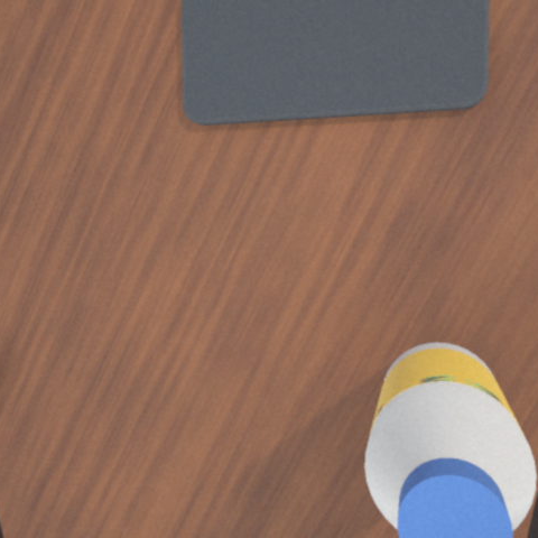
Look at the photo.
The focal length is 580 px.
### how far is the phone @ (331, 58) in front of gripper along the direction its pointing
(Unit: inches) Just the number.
8.8

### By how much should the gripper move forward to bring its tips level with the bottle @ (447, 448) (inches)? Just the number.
2.5

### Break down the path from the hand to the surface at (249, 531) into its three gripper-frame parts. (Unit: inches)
left 0.3; down 6.9; forward 6.1

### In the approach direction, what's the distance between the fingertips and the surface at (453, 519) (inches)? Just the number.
1.6

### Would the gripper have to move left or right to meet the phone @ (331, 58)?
right

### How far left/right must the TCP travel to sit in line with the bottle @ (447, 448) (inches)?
right 2.2

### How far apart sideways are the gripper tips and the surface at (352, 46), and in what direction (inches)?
right 1.7

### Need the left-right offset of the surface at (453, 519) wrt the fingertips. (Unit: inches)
right 2.0

